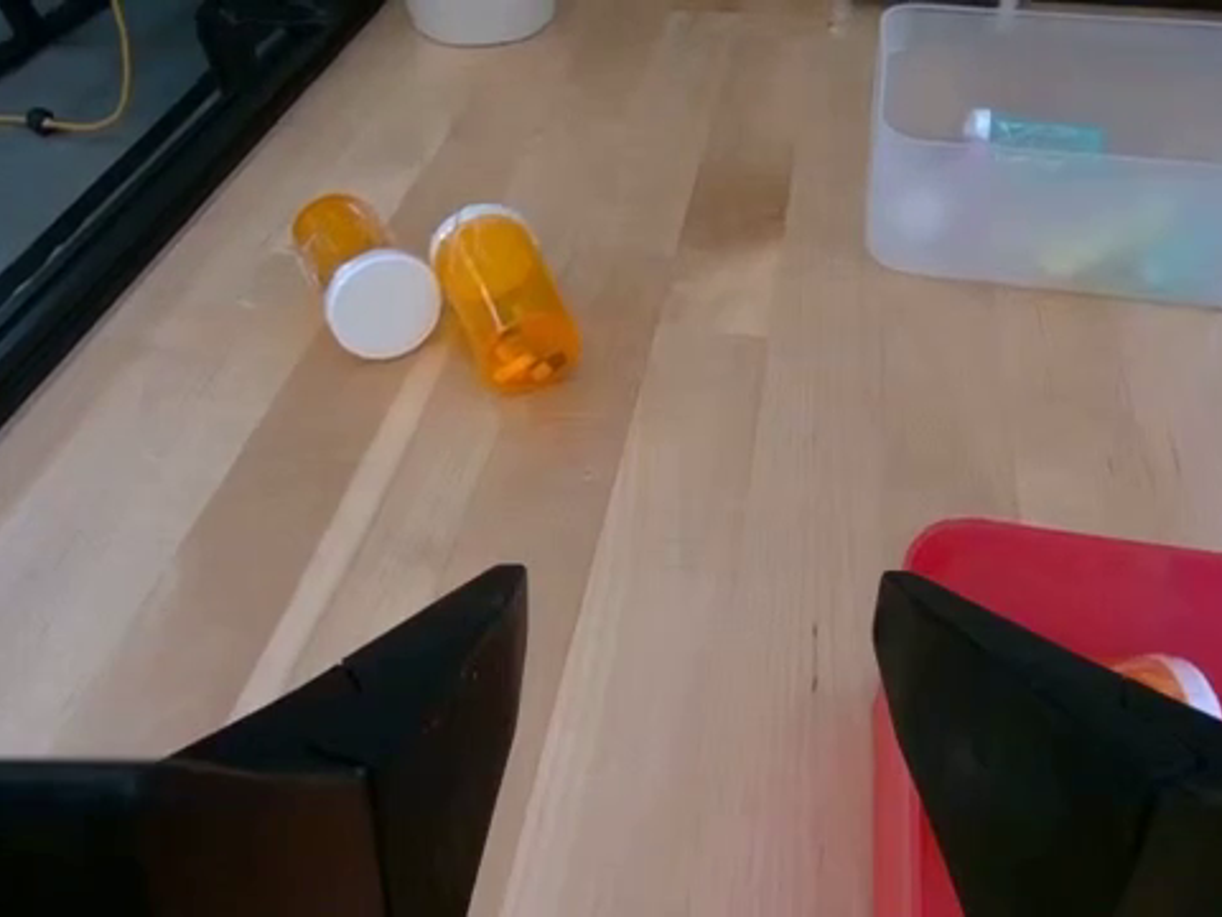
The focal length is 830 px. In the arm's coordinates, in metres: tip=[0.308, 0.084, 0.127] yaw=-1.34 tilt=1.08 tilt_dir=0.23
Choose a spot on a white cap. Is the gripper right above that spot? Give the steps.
White cap: at (383, 301)
Spot straight below the gripper: (678, 900)
Gap right in the image ≈ -0.108 m
Gap up in the image ≈ 0.203 m
Image right, in the arm's axes = (cos(yaw), sin(yaw)) = (cos(-1.34), sin(-1.34)) = (0.229, -0.973)
Image up, in the arm's axes = (-sin(yaw), cos(yaw)) = (0.973, 0.229)
Move = gap right · image right + gap up · image up = -0.108 · (0.229, -0.973) + 0.203 · (0.973, 0.229) = (0.173, 0.152) m
Goal = tip + move = (0.308, 0.084) + (0.173, 0.152) = (0.481, 0.236) m
Length of the move = √(0.173² + 0.152²) = 0.230 m
Lined up (within 0.02 m)? 0.230 ≥ 0.02, so no
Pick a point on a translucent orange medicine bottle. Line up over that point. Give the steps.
Translucent orange medicine bottle: at (490, 266)
Spot straight below the gripper: (678, 900)
Gap right in the image ≈ -0.066 m
Gap up in the image ≈ 0.211 m
Image right, in the arm's axes = (cos(yaw), sin(yaw)) = (cos(-1.34), sin(-1.34)) = (0.229, -0.973)
Image up, in the arm's axes = (-sin(yaw), cos(yaw)) = (0.973, 0.229)
Move = gap right · image right + gap up · image up = -0.066 · (0.229, -0.973) + 0.211 · (0.973, 0.229) = (0.190, 0.113) m
Goal = tip + move = (0.308, 0.084) + (0.190, 0.113) = (0.498, 0.197) m
Length of the move = √(0.190² + 0.113²) = 0.221 m
Lined up before moving (within 0.02 m)? 0.221 ≥ 0.02, so no
